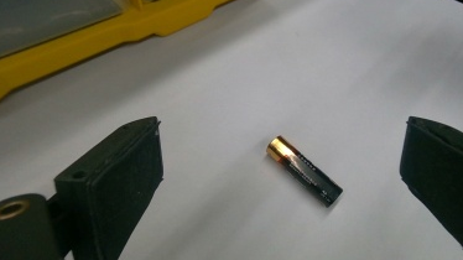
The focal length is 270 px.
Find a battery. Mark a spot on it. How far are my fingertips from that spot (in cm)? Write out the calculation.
Where the fingertips would meet: at (277, 128), depth ≈ 11.2 cm
Battery: at (282, 152), depth ≈ 16.1 cm
Forward = object depth − fingertip depth = 16.1 − 11.2 = 4.9 cm
Right of the fingertips ≈ 0.8 cm
Down from the fingertips ≈ 1.8 cm
Total distance = √(forward² + right² + down²) = √(4.9² + 0.8² + 1.8²) = 5.3 cm
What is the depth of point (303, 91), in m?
0.206
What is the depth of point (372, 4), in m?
0.294
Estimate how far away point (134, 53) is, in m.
0.209
